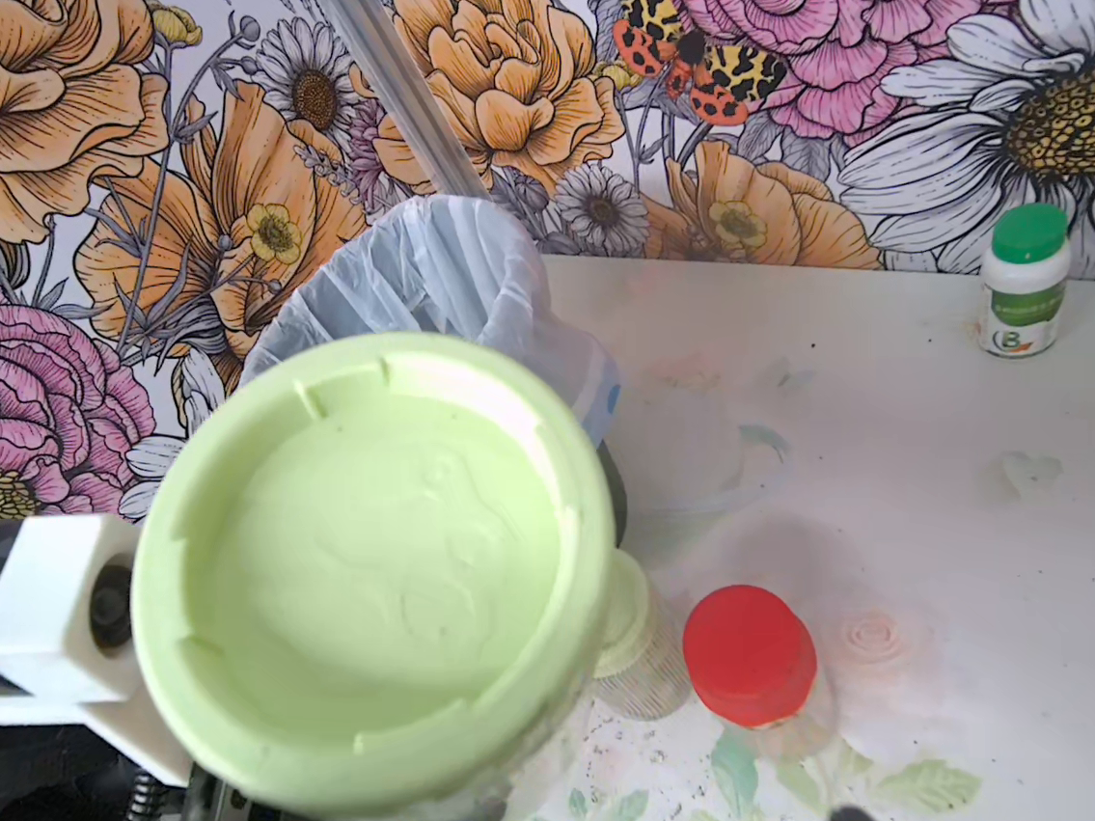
deeper object, the green cap vs the red lid at (750, 652): The green cap
the red lid at (750, 652) width across: 0.068 m
the pale green lid at (637, 627) depth value: 0.394 m
